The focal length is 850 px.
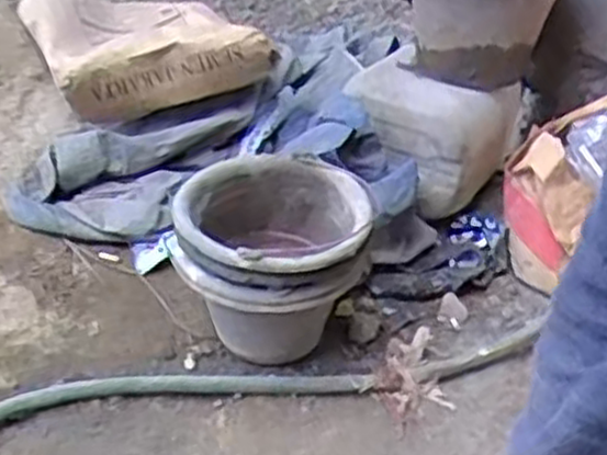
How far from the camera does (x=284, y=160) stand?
4.137ft

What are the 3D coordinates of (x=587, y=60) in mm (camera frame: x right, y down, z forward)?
(574, -337, 1720)

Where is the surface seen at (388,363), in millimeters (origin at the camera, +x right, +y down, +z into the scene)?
(123, 198, 1243)

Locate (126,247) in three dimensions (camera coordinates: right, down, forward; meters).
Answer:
(-0.291, 0.033, 1.409)

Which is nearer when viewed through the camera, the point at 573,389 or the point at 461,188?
the point at 573,389

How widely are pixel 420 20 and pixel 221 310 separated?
0.70 meters

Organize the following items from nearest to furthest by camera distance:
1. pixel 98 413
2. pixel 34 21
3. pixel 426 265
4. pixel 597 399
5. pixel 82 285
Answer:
pixel 597 399 < pixel 98 413 < pixel 82 285 < pixel 426 265 < pixel 34 21

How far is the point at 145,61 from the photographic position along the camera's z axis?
1481mm

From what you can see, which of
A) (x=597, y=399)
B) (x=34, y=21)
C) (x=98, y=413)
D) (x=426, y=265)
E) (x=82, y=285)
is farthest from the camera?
(x=34, y=21)

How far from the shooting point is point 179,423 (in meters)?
1.17

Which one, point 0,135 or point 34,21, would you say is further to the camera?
point 34,21

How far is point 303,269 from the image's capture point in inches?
42.86

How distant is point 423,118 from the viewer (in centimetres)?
149.5

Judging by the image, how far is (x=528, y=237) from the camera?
142.7cm

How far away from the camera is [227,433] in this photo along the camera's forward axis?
1.15 meters

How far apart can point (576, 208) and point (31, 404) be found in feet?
2.98

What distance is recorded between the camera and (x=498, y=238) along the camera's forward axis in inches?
59.44

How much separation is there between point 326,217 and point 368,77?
445 mm

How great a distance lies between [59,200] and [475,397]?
764mm

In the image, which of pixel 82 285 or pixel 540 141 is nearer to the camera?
pixel 82 285

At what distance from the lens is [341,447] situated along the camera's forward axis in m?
1.15

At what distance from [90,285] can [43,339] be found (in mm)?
122

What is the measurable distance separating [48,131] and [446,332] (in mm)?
841
